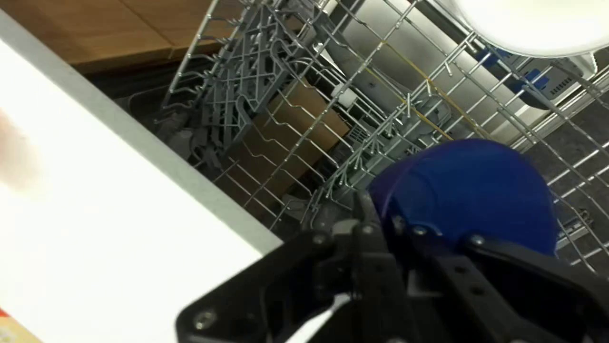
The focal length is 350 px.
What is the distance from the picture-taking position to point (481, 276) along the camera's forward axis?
3.71 inches

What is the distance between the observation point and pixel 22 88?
0.28m

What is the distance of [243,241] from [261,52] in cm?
20.8

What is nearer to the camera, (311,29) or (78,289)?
(311,29)

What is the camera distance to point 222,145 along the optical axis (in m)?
0.43

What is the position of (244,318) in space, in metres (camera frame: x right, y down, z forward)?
(-0.015, 0.037, 0.087)

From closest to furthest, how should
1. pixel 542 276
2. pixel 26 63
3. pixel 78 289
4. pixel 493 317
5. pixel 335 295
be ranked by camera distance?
1. pixel 493 317
2. pixel 542 276
3. pixel 335 295
4. pixel 26 63
5. pixel 78 289

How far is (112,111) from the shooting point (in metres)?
0.28

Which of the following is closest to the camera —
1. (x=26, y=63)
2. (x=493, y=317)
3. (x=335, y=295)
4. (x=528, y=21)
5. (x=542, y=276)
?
(x=493, y=317)

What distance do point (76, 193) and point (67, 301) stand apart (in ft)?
0.54

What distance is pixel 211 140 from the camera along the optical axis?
448mm

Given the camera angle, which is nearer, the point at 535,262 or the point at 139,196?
the point at 535,262

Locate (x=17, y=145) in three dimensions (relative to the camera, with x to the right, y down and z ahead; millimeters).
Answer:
(-252, -24, 305)

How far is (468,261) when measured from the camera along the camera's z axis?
0.10 m

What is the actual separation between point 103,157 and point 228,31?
20.6 cm

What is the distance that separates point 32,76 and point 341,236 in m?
0.28

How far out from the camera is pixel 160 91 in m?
0.40

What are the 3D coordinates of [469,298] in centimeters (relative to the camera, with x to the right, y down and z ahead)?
(4.0, 3.1, 8.6)

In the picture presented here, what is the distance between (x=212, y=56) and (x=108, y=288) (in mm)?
276

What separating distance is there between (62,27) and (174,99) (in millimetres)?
123

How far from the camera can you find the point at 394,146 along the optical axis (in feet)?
1.65

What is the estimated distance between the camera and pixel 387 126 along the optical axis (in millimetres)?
503

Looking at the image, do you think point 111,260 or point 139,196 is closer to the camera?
point 139,196
